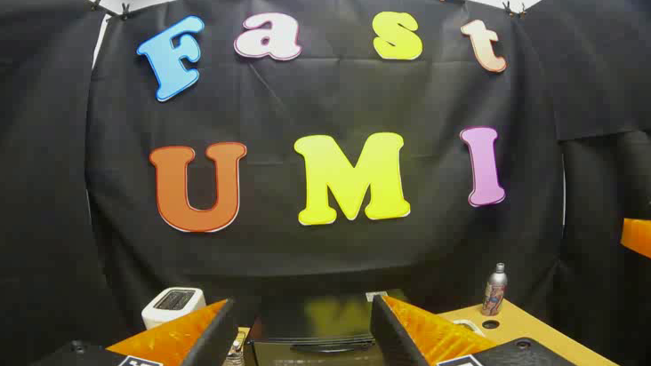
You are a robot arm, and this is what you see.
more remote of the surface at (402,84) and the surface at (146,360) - the surface at (402,84)
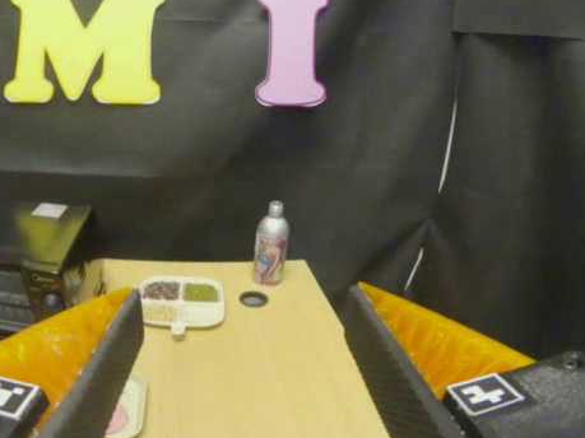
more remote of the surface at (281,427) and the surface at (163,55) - the surface at (163,55)
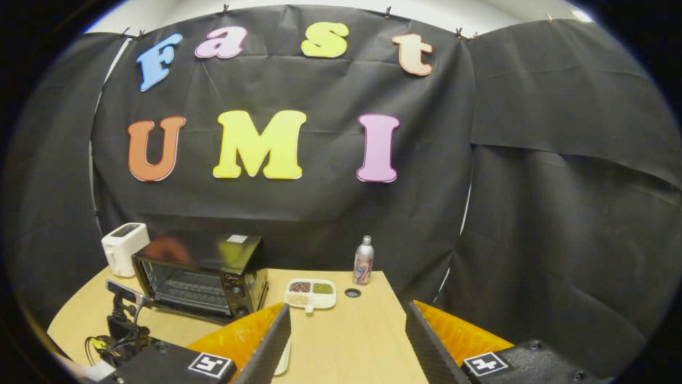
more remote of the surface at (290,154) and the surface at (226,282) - the surface at (290,154)
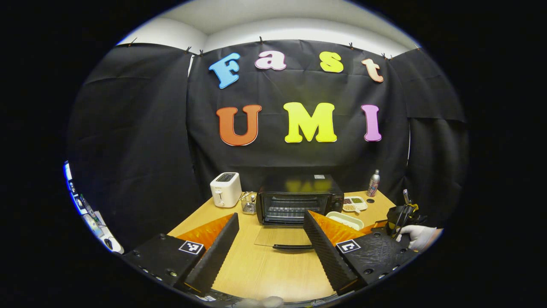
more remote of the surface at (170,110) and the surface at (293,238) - the surface at (170,110)
